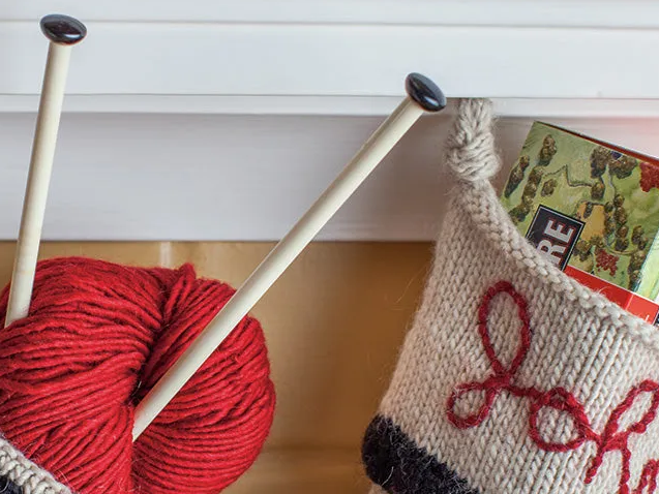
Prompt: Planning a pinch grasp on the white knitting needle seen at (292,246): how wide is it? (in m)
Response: about 0.008 metres

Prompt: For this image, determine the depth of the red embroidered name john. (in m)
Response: about 0.666 metres

